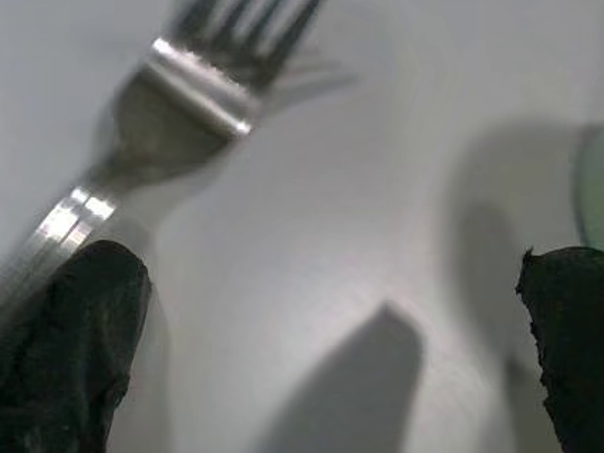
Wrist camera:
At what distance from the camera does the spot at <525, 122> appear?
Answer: 5.8 in
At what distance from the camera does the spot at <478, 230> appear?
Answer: 5.2 in
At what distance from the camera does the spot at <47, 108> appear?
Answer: 4.3 in
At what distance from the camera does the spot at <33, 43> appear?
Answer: 4.4 in
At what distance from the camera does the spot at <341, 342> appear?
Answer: 4.5 in
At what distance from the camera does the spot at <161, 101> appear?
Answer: 4.4 in
